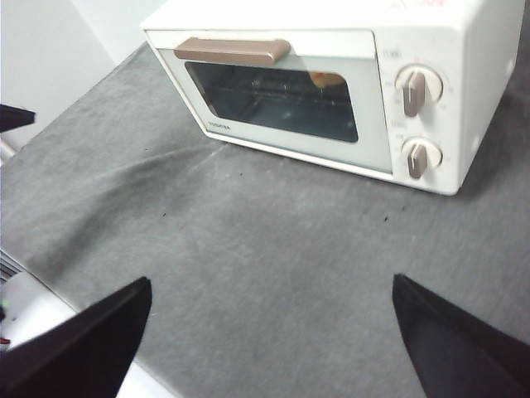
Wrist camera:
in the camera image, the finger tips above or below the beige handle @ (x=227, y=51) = below
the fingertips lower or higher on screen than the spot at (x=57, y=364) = higher
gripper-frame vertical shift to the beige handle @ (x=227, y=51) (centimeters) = 7 up
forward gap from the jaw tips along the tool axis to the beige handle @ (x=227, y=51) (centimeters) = 28
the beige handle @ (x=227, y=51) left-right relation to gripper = left
